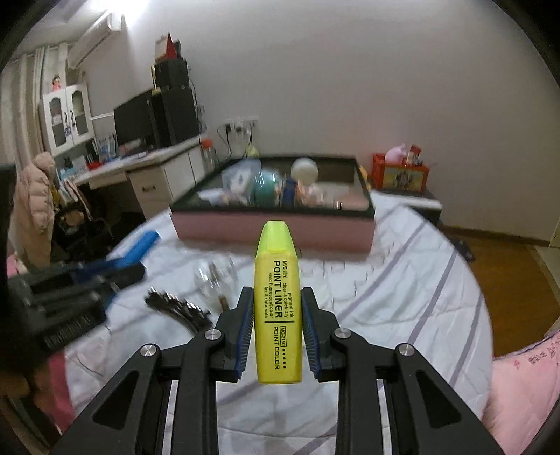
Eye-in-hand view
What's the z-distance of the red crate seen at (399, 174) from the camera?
Maybe 40.4 inches.
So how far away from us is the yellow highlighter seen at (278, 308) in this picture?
I'd say 4.1 inches.
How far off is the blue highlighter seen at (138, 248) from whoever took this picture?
6.2 inches, roughly.
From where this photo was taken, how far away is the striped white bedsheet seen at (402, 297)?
About 7.3 inches from the camera.
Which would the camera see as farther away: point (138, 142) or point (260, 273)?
Point (138, 142) is further away.
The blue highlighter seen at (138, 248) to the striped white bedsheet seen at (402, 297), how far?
The distance is about 9.9 inches.
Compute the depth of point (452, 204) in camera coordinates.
About 47.2 inches from the camera.
